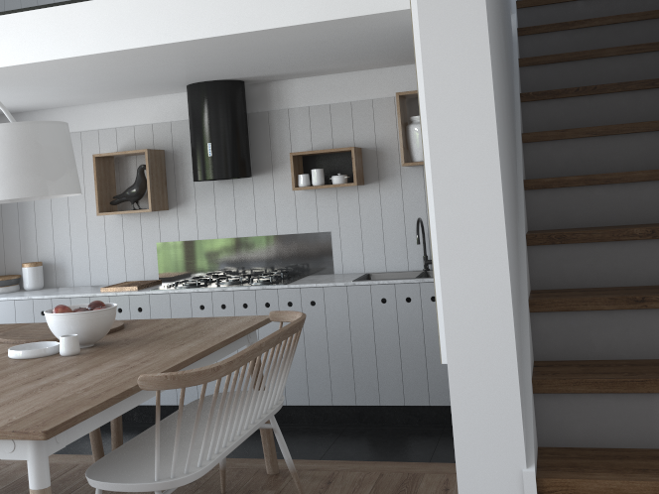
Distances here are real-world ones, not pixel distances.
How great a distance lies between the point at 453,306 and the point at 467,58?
646 millimetres

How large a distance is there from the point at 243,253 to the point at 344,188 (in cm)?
88

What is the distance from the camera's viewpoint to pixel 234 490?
4.12m

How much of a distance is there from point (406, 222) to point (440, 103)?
148 inches

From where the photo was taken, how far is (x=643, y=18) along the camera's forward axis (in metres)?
4.23

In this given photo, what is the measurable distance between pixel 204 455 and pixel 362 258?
321cm

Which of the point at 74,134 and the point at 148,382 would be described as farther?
the point at 74,134

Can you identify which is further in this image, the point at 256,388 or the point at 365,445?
the point at 365,445

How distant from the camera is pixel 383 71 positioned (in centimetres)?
602

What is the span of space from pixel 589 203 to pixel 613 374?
0.90 meters

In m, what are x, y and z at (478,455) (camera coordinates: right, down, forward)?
(0.38, 0.53, 2.36)

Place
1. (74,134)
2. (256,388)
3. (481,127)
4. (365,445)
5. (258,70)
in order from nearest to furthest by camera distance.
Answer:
(481,127) < (256,388) < (365,445) < (258,70) < (74,134)

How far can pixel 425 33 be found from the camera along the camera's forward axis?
7.54 feet

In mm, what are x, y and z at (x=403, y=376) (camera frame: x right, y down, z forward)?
(452, 790, 5567)

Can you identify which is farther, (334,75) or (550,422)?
(334,75)

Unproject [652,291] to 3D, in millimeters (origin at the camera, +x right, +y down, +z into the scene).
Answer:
(1007, 132, 2873)

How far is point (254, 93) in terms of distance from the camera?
6255mm

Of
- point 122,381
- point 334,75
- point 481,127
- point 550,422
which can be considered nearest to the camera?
point 481,127

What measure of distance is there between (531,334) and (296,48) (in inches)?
101

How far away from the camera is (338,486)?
13.4 feet

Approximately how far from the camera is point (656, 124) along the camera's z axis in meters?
3.48

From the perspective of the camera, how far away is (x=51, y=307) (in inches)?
242

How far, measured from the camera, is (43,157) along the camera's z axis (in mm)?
3219
